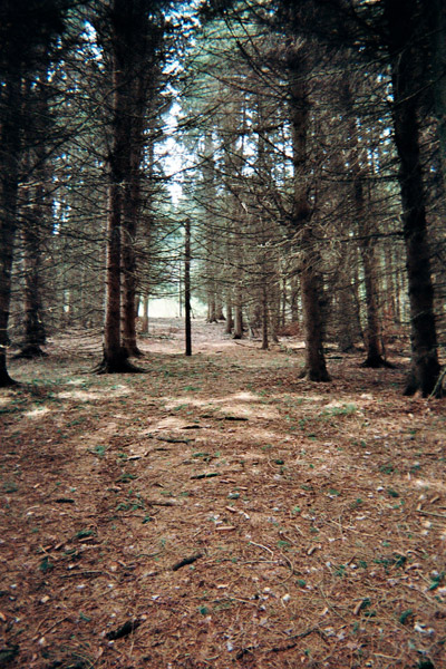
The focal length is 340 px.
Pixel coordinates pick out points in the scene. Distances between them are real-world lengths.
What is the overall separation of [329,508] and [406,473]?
132cm

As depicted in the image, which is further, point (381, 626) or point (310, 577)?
point (310, 577)

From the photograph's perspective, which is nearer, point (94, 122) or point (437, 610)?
point (437, 610)

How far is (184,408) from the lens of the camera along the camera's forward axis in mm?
6680

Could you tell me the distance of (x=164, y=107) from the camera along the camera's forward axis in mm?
7281

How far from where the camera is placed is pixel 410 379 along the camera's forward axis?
7168 mm

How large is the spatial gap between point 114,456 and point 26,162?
23.7 feet

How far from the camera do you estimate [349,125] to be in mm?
6227

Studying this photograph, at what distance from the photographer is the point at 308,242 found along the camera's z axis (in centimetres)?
713

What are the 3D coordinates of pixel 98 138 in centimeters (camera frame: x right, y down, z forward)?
(-363, -572, 984)

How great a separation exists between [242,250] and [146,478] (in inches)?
402

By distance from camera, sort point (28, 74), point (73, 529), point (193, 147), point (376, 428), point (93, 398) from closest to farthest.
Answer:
1. point (73, 529)
2. point (28, 74)
3. point (376, 428)
4. point (93, 398)
5. point (193, 147)

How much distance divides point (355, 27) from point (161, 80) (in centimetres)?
353

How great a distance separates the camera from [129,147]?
827 cm

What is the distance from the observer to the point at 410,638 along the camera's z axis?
1.98m

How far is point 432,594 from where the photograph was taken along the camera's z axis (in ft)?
7.47

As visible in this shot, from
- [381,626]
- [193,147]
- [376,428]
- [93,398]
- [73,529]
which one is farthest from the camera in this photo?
[193,147]

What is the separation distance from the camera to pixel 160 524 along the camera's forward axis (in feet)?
10.3

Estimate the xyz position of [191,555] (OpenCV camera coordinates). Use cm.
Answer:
(-26, 180, 274)

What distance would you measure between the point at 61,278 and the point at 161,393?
13748 millimetres

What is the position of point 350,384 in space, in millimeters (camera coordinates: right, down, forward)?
(3319, 1290, 8750)

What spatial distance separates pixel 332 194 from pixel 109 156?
5467 millimetres
